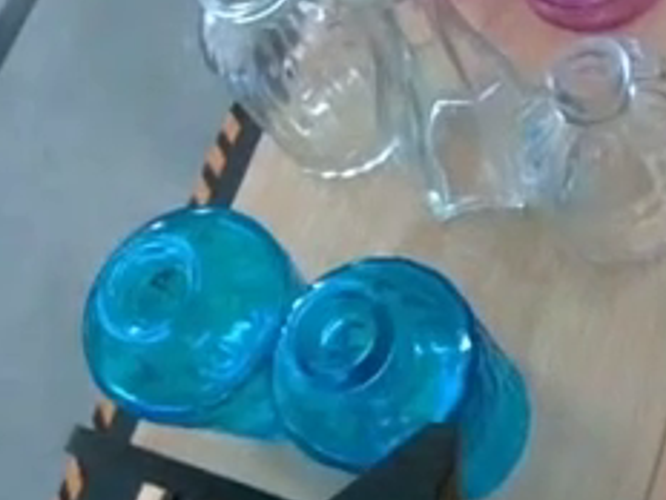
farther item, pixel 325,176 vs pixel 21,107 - pixel 21,107
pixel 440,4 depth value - 0.287 m
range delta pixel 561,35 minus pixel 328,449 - 0.122 m
